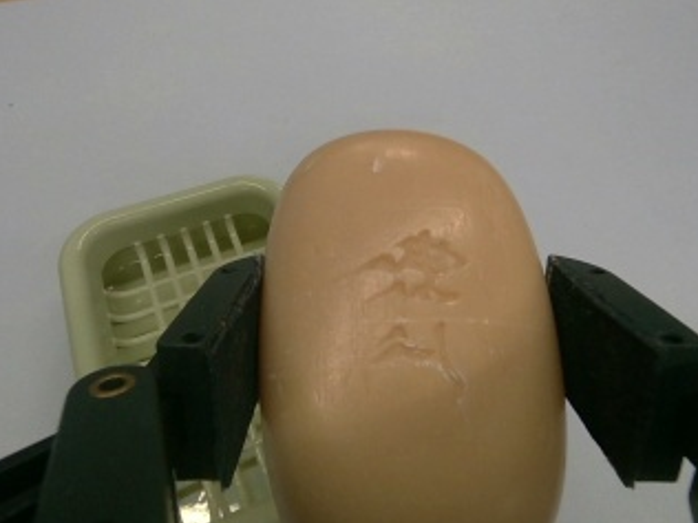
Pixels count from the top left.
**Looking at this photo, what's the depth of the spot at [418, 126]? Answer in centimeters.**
25.6cm.

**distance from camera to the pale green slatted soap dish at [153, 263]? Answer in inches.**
7.3in.

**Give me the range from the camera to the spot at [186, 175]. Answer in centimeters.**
22.8cm.

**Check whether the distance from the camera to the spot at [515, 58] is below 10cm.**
No.

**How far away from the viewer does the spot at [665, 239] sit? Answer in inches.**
9.0in.

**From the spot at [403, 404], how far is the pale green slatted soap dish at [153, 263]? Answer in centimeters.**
14.2cm.

